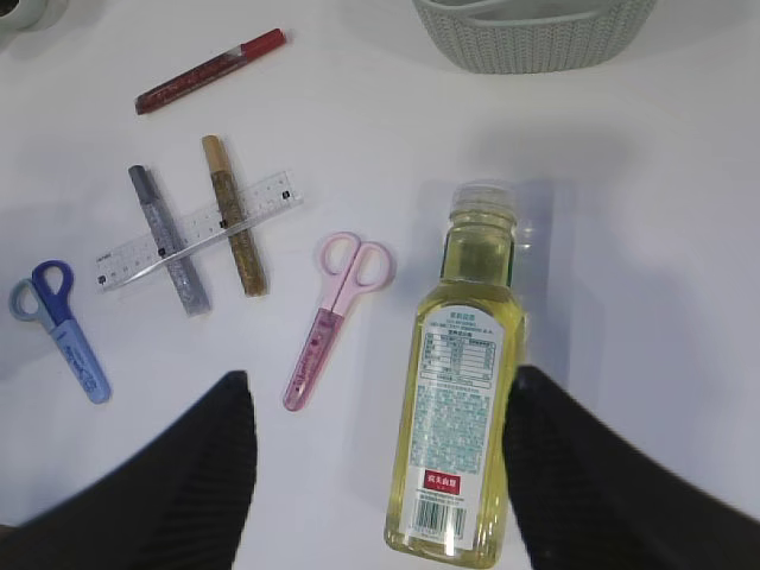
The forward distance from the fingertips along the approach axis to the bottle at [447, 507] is 112mm.
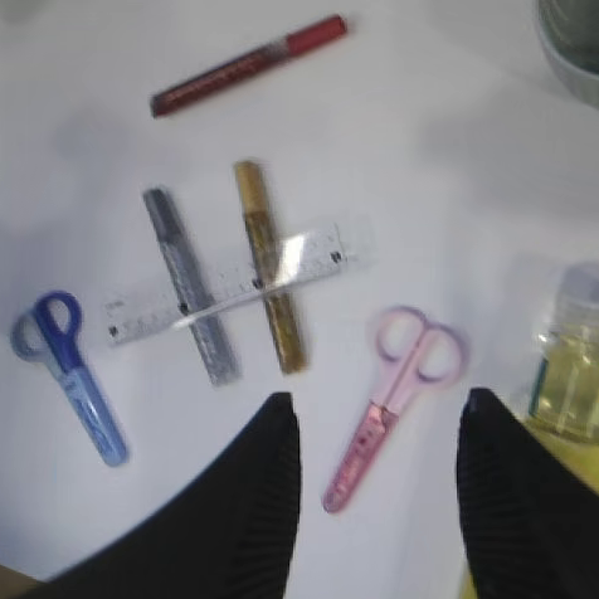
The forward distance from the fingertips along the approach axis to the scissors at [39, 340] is 263mm.
